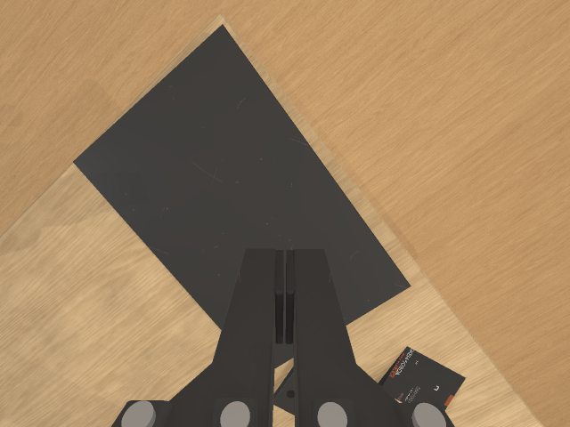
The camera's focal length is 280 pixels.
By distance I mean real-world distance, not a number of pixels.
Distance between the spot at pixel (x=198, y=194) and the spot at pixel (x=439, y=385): 0.30 m
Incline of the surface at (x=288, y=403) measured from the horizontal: 0°
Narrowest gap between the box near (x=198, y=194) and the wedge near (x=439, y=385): 0.07 m
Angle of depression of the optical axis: 76°
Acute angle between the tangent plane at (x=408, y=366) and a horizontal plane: 9°
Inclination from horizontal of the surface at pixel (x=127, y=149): 0°
